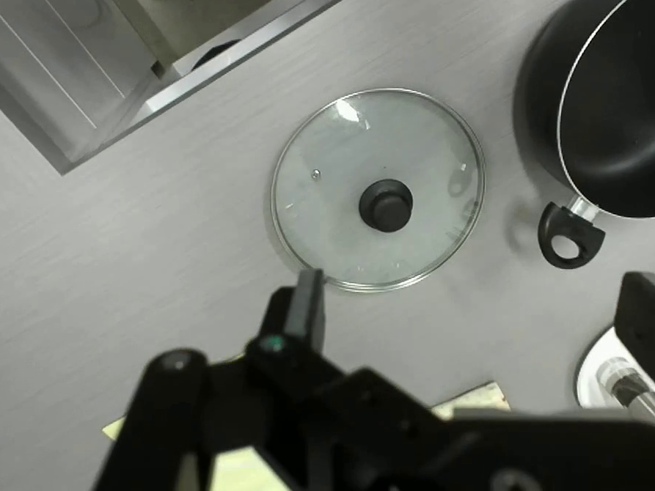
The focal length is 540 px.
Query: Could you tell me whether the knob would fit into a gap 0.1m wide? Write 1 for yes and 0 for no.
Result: 1
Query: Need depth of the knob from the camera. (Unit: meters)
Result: 0.593m
